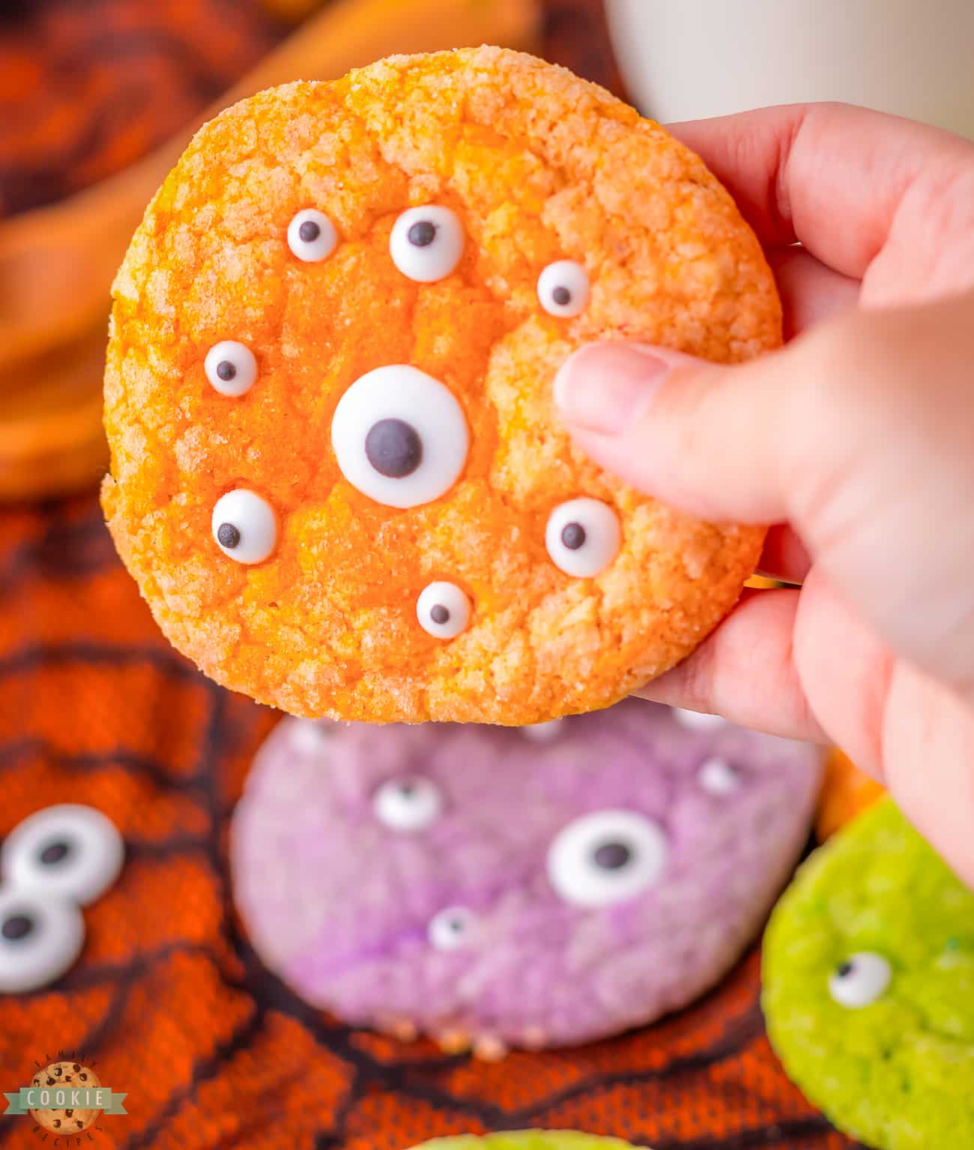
The photo places the large candy eyeball at 399,436 at a depth of 169mm.
Relative to the camera, the orange cookie at 420,392 sits at a depth of 172mm.
As far as I can tell, the point at 799,386 is 144mm from the camera.
